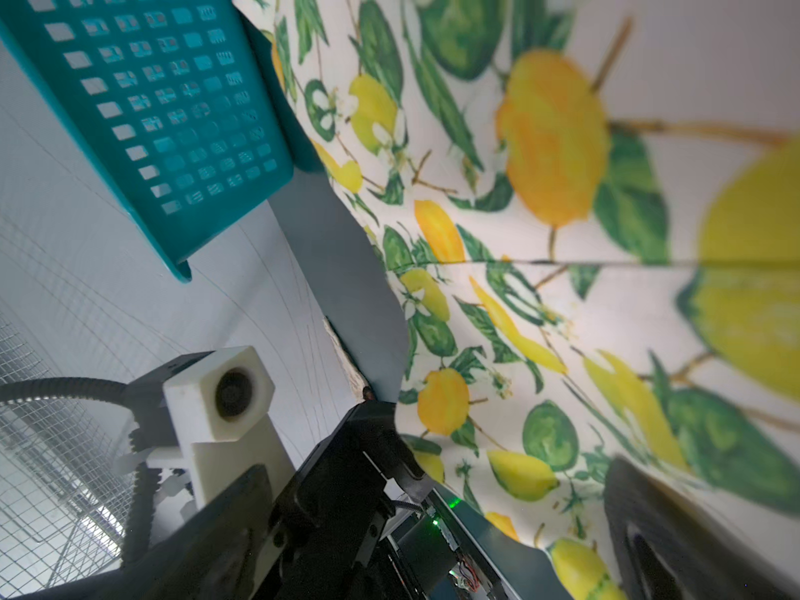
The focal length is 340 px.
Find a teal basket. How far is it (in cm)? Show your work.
Location: (145, 73)
Opposite edges: (78, 143), (241, 26)
Span in the image = √((241 - 78)² + (143 - 26)²) = 201 px
True span ≈ 11.1 cm
Distance = focal length × true span / span in the image = 340 × 11.1 / 201 = 18.8 cm
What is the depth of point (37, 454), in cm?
43.3
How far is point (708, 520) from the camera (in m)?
0.069
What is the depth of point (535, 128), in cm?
6.3
